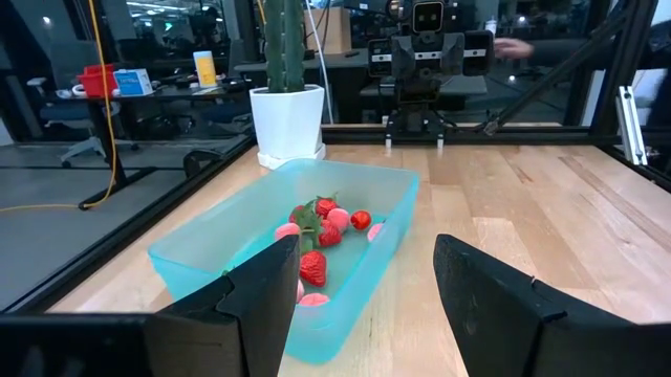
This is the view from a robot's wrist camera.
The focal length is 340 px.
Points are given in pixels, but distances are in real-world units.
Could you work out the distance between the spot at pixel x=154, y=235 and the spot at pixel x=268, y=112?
26.9 cm
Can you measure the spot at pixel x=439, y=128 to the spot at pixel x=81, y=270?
65.2 cm
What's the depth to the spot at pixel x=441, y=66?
52.6 cm
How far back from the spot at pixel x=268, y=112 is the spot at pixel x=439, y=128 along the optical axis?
13.5 cm
